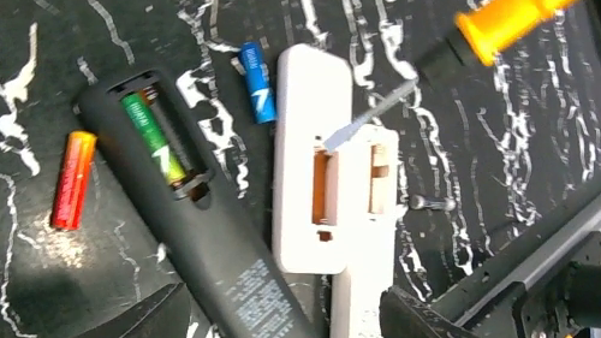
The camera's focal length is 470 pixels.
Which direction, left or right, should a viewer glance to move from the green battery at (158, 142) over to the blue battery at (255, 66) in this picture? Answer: Right.
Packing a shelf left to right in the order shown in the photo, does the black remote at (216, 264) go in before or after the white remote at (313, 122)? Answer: Before.
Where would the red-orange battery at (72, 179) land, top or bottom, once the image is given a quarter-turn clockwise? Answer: Top.
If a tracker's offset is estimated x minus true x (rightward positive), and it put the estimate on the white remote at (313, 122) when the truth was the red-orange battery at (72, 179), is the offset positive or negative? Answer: Positive.
